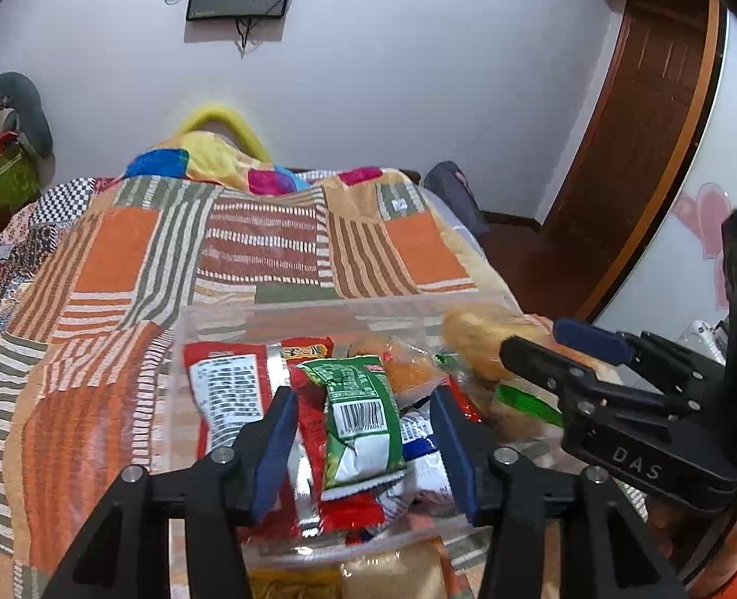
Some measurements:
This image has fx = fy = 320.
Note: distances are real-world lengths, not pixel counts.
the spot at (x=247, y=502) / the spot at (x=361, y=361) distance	11cm.
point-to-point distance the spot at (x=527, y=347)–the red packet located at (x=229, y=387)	15cm.
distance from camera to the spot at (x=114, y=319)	32cm.
